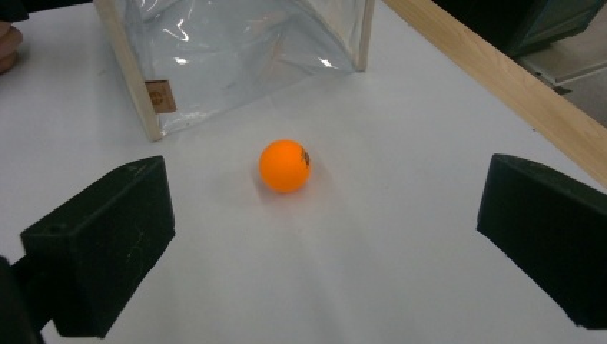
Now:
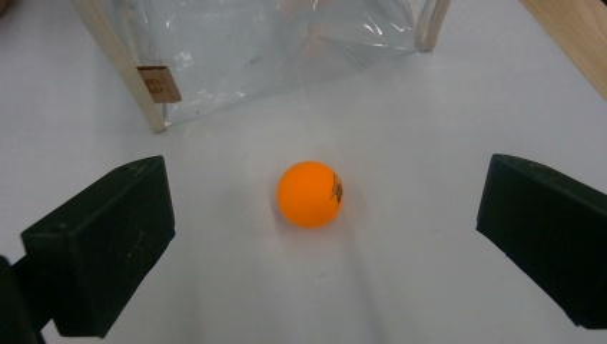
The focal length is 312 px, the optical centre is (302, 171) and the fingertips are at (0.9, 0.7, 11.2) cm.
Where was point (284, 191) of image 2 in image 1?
[264, 161]
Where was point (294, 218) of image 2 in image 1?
[273, 183]
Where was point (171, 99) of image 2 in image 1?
[168, 109]
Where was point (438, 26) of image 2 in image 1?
[366, 51]
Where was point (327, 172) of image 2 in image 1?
[296, 143]
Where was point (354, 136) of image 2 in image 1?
[314, 130]
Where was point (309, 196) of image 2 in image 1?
[284, 161]
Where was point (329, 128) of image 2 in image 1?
[294, 125]
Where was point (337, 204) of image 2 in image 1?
[306, 166]
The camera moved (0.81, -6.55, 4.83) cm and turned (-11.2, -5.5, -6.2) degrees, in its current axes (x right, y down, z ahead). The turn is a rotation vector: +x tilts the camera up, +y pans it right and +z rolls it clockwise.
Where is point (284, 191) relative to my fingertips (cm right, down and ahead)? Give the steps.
Same point in image 1: (264, 161)
Lens distortion: small
With the camera's turn undone = (264, 161) rotated by (11.2, 5.5, 6.2) degrees = (298, 97)
Disparity in y = 97 - 191 = -94 px
Pixels from centre = 97 - 171 = -74 px
Depth = (focal length · move down - pixels from centre · move ahead) / disparity = (312 · (-6.55) - (-74) · 4.83) / (-94) = (-2043.6 - (-357.42)) / (-94) = -1686.18 / (-94) = 17.9 cm
Right of the camera = (x - centre x) · depth / focal length = (284 - 302) · 17.9 / 312 = -1.0 cm
Down from the camera = (y - centre y) · depth / focal length = (191 - 171) · 17.9 / 312 = 1.1 cm
Offset = (right, down, depth) - fingertips = (-1.0, 1.1, 17.9) - (0.9, 0.7, 11.2) = (-1.9, 0.4, 6.7) cm
Is that point where the fingertips would close? no
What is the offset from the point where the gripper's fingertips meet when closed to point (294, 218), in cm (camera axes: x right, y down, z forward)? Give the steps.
Same point in image 1: (273, 183)
Lens distortion: small
With the camera's turn undone = (273, 183) rotated by (11.2, 5.5, 6.2) degrees = (305, 120)
Disparity in y = 120 - 218 = -98 px
Pixels from centre = 120 - 171 = -51 px
Depth = (focal length · move down - pixels from centre · move ahead) / disparity = (312 · (-6.55) - (-51) · 4.83) / (-98) = (-2043.6 - (-246.33)) / (-98) = -1797.27 / (-98) = 18.3 cm
Right of the camera = (x - centre x) · depth / focal length = (294 - 302) · 18.3 / 312 = -0.5 cm
Down from the camera = (y - centre y) · depth / focal length = (218 - 171) · 18.3 / 312 = 2.8 cm
Offset = (right, down, depth) - fingertips = (-0.5, 2.8, 18.3) - (0.9, 0.7, 11.2) = (-1.4, 2.1, 7.1) cm
Is that point where the fingertips would close? no
